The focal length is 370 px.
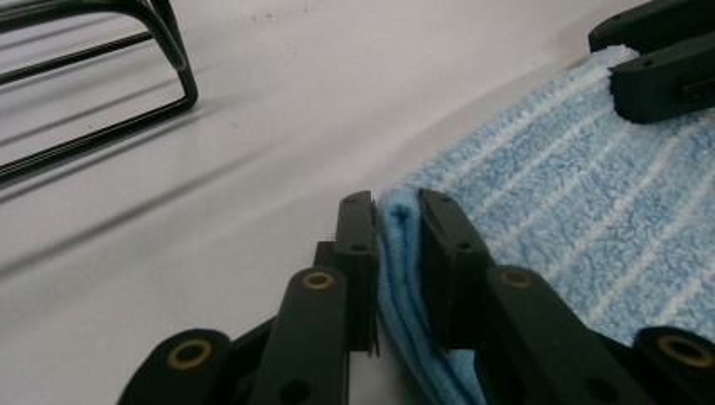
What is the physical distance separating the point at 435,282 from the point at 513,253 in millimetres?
30

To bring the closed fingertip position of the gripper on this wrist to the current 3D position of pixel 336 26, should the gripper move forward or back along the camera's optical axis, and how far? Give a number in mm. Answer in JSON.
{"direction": "forward", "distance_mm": 36}

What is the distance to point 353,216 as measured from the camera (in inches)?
3.41

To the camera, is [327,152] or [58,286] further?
[327,152]

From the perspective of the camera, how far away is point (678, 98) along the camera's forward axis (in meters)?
0.111

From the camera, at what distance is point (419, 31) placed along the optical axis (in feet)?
0.513

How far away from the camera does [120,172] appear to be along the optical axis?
11.1 centimetres

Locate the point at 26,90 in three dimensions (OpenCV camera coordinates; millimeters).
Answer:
(-106, -36, 117)

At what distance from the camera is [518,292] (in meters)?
0.062

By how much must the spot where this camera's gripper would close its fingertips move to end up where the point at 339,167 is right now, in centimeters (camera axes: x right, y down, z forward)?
(-1.6, -1.9, 1.0)

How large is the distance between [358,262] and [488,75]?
116 mm

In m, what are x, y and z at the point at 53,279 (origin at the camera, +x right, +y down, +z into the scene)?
(-0.081, 0.020, 0.096)

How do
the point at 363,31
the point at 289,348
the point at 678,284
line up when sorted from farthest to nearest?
the point at 363,31
the point at 678,284
the point at 289,348

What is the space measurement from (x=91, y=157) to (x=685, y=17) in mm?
213

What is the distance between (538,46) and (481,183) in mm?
103

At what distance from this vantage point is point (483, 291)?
2.68 inches

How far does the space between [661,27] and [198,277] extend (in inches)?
7.38

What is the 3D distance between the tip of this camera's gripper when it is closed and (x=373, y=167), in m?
0.023

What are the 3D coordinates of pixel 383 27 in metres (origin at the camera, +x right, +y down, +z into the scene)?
(0.011, -0.074, 0.154)

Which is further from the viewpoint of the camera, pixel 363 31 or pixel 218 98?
pixel 363 31

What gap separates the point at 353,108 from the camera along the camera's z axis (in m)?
0.134

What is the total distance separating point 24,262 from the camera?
3.82 inches

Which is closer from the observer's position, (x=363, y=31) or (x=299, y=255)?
(x=299, y=255)

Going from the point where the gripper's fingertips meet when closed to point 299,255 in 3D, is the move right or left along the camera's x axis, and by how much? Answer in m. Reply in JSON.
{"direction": "left", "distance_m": 0.027}

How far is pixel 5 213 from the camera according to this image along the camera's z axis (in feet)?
0.332

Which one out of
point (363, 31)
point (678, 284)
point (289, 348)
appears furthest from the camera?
point (363, 31)

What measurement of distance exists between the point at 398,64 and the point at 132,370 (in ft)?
0.439
